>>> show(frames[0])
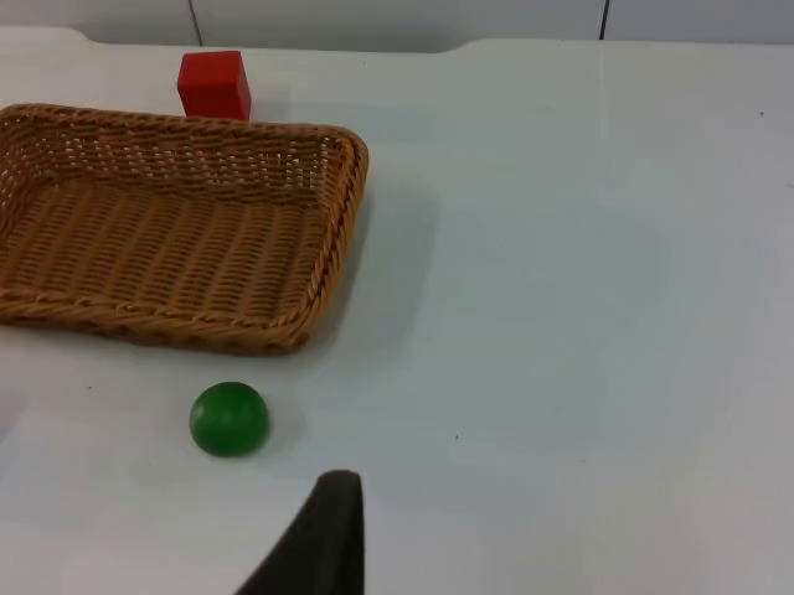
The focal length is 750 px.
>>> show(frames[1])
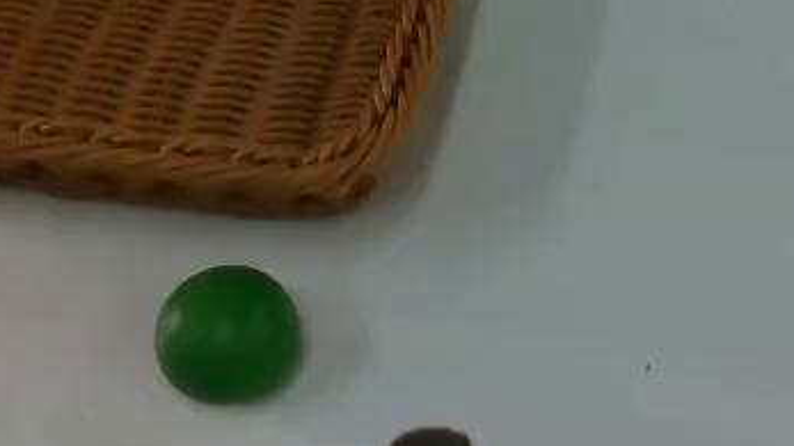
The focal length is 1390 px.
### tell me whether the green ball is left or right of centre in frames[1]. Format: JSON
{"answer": "left"}

